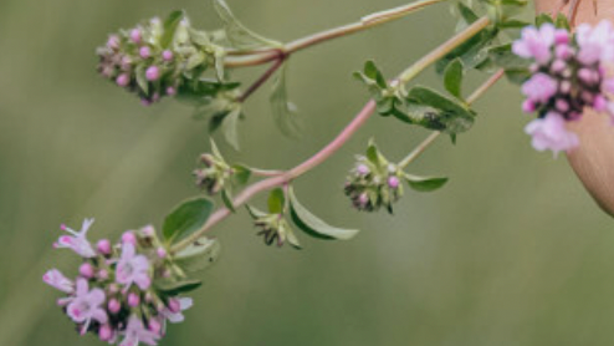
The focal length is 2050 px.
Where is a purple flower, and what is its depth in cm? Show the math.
Position in the image: (122, 289)
Edge pixels: (61, 244), (178, 321)
Size in the image = √((178 - 61)² + (321 - 244)²) = 140 px
Actual size ≈ 1.7 cm
Distance = focal length × actual size / size in the image = 2050 × 1.7 / 140 = 24.9 cm
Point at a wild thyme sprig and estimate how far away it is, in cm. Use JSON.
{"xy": [414, 91], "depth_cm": 25.8}
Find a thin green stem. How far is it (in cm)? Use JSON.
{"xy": [364, 115], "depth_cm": 26.5}
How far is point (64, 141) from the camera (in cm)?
40.3
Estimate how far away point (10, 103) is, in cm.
40.3
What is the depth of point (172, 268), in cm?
25.1
